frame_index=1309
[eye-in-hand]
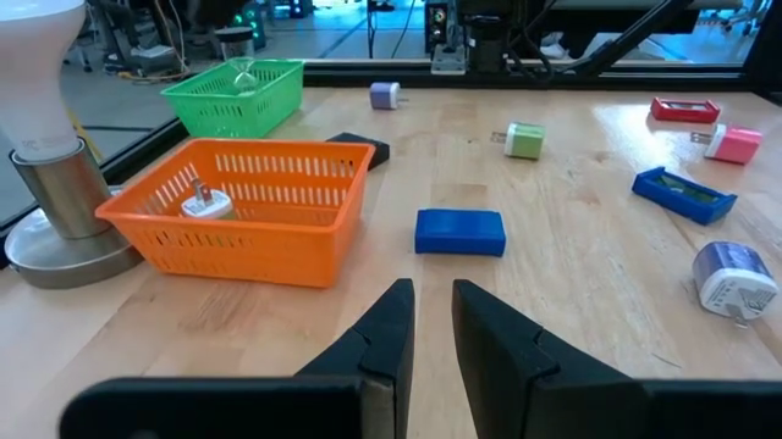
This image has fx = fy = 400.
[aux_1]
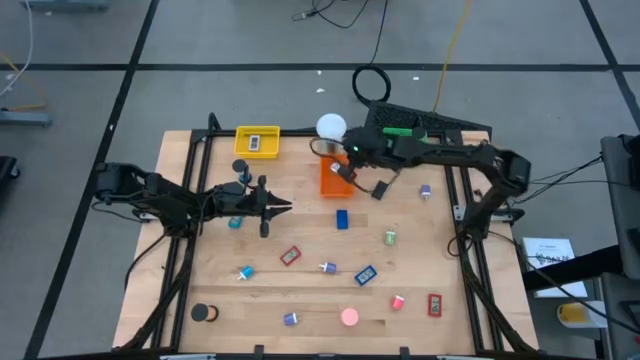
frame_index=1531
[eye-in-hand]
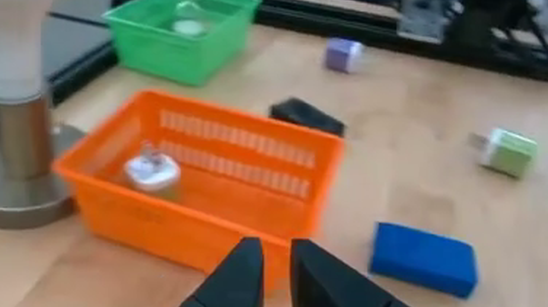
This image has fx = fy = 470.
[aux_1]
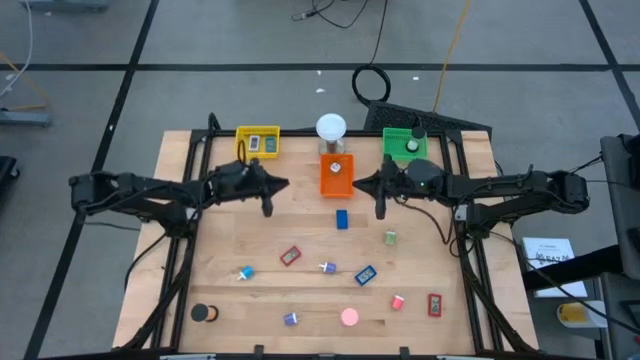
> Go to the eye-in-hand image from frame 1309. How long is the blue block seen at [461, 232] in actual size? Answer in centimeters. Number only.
6.1
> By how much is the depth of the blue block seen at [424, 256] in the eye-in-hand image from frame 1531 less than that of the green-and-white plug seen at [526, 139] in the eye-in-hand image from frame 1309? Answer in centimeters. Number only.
9.4
